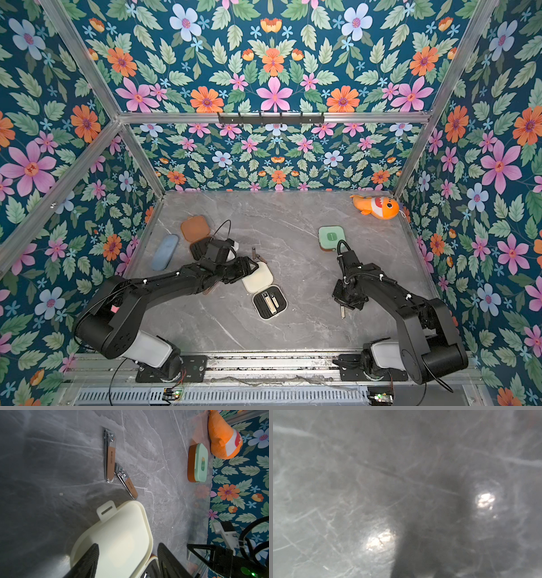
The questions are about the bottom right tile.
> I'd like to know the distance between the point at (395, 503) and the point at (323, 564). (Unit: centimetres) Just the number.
6.6
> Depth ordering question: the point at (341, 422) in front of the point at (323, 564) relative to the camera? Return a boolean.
True
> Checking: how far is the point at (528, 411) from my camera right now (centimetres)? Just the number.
6.0
